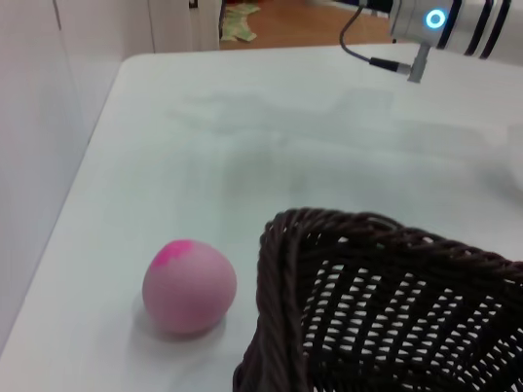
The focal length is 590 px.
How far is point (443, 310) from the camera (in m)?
0.337
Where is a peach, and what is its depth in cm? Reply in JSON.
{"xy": [189, 287], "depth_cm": 38.6}
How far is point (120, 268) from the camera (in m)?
0.483
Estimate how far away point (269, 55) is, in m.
0.749
